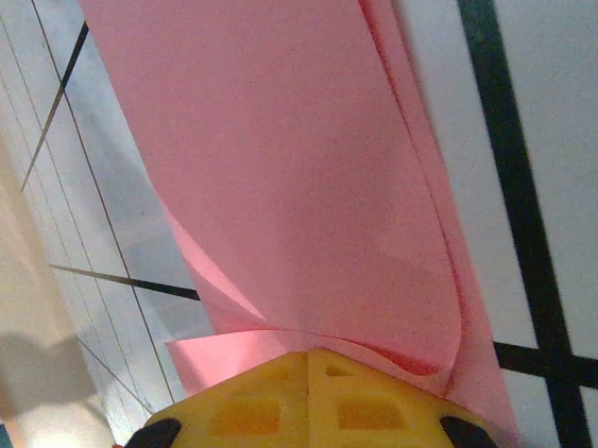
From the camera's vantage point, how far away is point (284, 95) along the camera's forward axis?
76 millimetres

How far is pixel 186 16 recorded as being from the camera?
0.299 ft

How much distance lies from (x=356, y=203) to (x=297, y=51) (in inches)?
1.07

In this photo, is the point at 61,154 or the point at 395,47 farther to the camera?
the point at 61,154

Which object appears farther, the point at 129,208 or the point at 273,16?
the point at 129,208

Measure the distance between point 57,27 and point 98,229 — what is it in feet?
0.349

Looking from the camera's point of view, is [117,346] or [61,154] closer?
[61,154]

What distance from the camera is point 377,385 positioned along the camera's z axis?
0.238ft

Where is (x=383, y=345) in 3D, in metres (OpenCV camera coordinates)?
(0.016, 0.022, 0.078)

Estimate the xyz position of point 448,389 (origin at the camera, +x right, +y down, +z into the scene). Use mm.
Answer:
(24, 27, 68)

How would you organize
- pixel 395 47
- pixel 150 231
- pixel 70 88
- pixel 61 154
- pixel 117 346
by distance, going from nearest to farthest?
pixel 395 47 < pixel 150 231 < pixel 70 88 < pixel 61 154 < pixel 117 346

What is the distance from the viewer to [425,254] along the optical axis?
2.51 inches

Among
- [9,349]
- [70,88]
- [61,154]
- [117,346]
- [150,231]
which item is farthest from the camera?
[9,349]

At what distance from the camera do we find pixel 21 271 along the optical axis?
57.8cm

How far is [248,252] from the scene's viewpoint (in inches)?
4.12

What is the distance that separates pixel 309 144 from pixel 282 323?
0.048 meters

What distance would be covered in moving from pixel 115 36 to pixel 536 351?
0.133m

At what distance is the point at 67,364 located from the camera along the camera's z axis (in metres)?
0.604

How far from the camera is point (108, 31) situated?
0.126m

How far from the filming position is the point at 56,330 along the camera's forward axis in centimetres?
59.8

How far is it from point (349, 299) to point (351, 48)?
0.045m

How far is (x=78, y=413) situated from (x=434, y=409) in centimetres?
69.0

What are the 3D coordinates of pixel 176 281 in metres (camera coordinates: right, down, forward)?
(-0.045, 0.021, 0.155)
